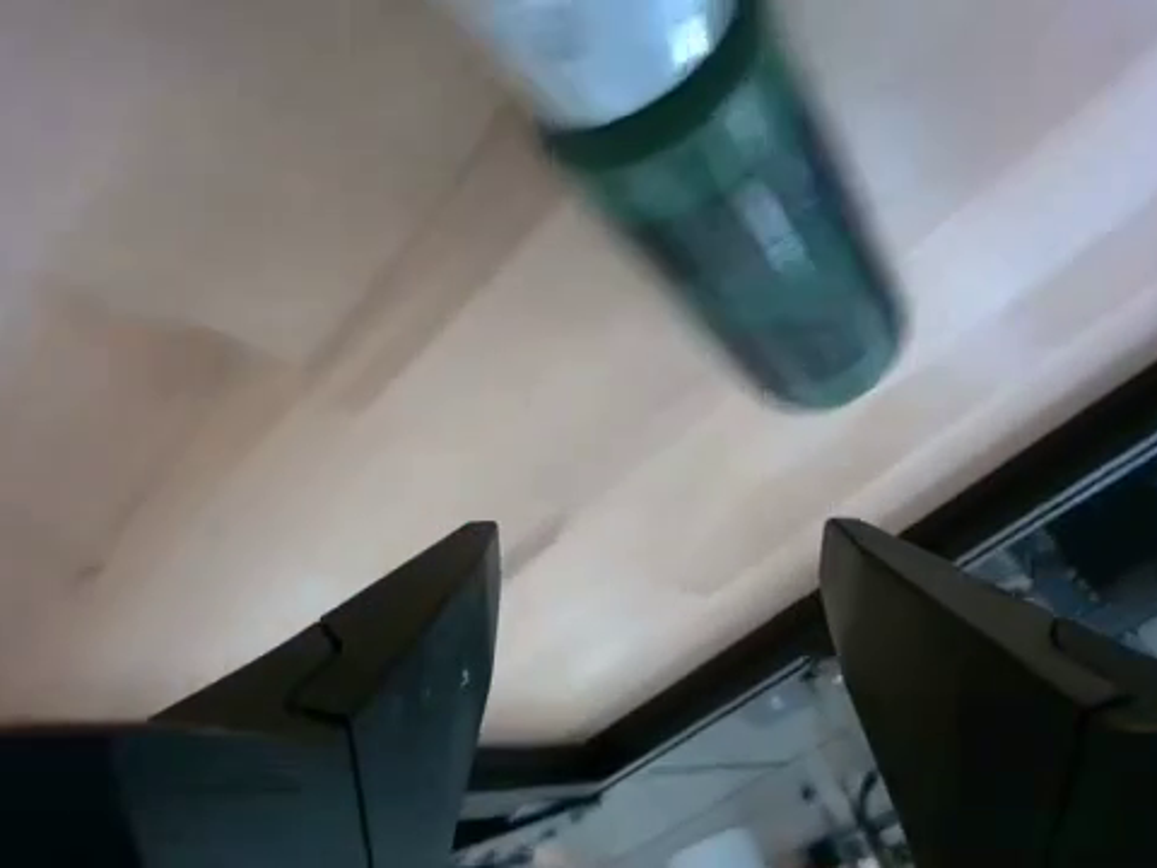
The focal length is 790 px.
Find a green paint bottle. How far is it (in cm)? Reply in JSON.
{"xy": [731, 206], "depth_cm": 10.4}
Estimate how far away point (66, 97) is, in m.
0.094
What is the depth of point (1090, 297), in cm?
22.8
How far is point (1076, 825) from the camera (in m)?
0.063
